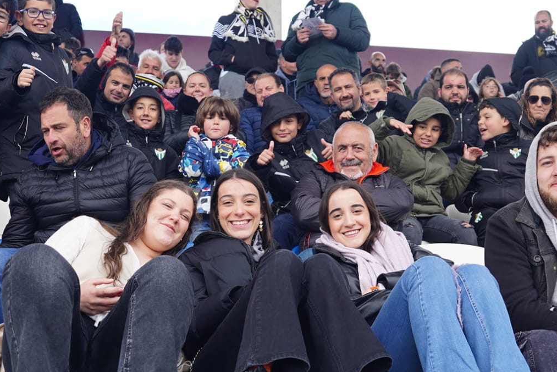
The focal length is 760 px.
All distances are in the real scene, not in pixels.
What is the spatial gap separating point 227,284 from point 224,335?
33 centimetres

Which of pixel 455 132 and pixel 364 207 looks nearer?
pixel 364 207

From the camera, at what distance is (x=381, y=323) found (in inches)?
86.8

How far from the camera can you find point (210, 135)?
407 centimetres

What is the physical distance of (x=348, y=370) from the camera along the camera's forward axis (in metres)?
1.82

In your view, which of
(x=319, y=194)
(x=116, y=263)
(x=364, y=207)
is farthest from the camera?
(x=319, y=194)

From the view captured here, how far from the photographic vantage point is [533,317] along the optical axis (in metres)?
2.27

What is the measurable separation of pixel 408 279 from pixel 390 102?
3.33m

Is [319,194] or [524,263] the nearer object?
[524,263]

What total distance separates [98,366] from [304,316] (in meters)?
0.58

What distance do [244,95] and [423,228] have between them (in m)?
2.12

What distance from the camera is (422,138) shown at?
4415 mm

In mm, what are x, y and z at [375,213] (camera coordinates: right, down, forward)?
(368, 105, 2875)

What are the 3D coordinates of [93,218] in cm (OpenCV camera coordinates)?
(-64, 11, 266)

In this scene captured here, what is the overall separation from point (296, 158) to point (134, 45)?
165 inches

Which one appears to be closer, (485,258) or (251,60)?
(485,258)

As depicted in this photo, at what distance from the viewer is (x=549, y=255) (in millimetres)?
2410

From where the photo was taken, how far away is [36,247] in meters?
1.88

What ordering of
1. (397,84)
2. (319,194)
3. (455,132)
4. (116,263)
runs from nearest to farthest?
(116,263) → (319,194) → (455,132) → (397,84)

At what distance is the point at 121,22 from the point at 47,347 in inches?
167

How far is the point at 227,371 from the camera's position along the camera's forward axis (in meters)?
2.08

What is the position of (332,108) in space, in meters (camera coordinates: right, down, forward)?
(0.39, -0.55, 5.42)

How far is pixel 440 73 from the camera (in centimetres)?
702
